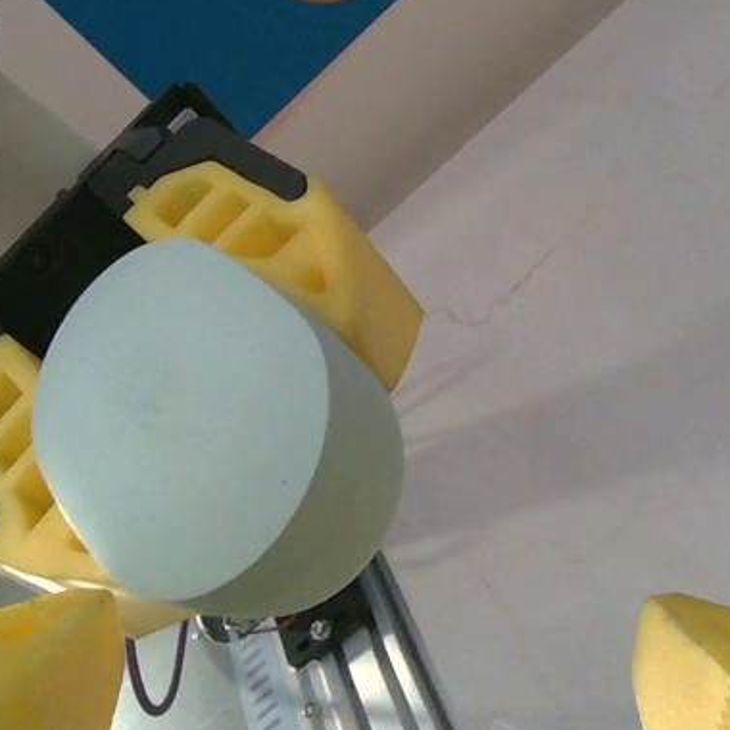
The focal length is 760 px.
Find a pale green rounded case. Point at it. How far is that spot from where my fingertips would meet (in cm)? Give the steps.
Where the fingertips would meet: at (377, 627), depth ≈ 9.4 cm
Pale green rounded case: at (206, 435), depth ≈ 9.2 cm
Forward = object depth − fingertip depth = 9.2 − 9.4 = -0.2 cm
Right of the fingertips ≈ -2.1 cm
Down from the fingertips ≈ -2.4 cm
Straight-line distance = √(forward² + right² + down²) = √((-0.2)² + (-2.1)² + (-2.4)²) = 3.2 cm
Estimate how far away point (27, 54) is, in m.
0.611
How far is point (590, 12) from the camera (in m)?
0.753
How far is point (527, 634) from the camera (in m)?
0.433
